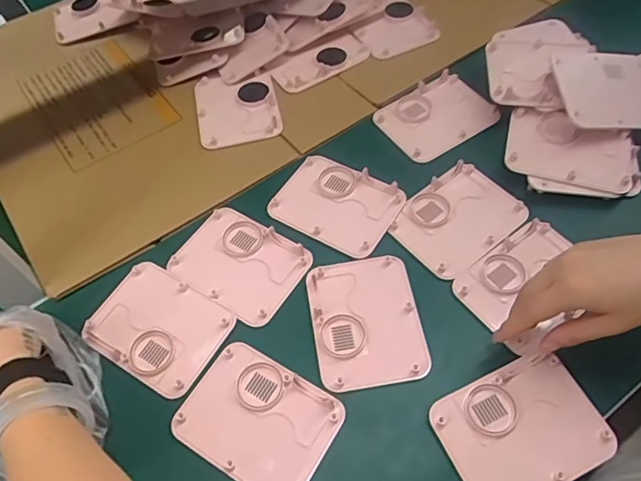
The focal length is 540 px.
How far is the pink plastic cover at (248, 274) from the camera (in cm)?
54.1
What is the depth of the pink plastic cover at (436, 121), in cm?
63.4
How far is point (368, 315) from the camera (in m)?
0.50
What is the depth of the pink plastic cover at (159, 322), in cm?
50.7
